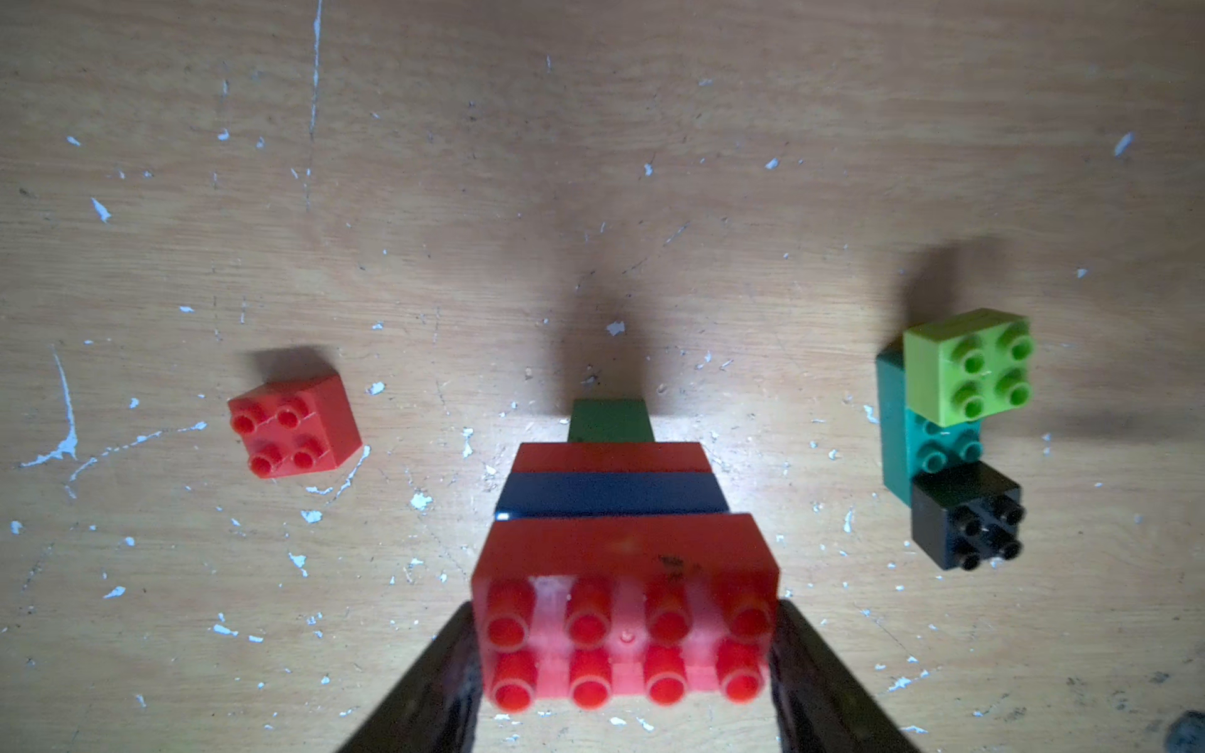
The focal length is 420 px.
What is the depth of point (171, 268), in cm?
15.8
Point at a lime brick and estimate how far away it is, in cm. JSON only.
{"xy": [968, 354], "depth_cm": 14.3}
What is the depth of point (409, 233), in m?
0.16
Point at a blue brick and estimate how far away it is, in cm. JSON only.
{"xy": [537, 495], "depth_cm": 10.8}
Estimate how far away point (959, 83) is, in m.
0.15
